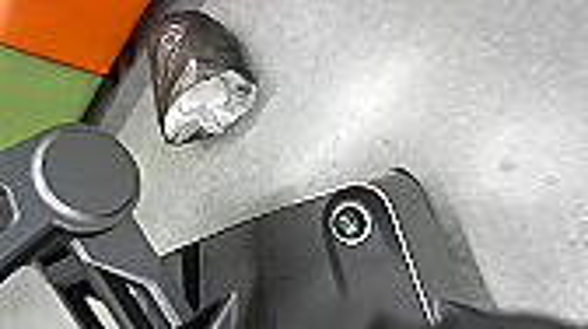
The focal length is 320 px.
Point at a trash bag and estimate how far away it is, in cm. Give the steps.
Location: (197, 54)
Opposite edges: (156, 80), (246, 67)
Size in the image = sqrt((246 - 156)^2 + (80 - 67)^2) = 91 px
Real size ≈ 24.3 cm
Depth = focal length * real size / size in the image = 320 * 24.3 / 91 = 85.5 cm
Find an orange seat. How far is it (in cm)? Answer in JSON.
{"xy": [71, 29], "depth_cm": 101.3}
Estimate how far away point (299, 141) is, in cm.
80.4
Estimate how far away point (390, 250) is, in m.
0.381
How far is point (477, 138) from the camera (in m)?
0.588
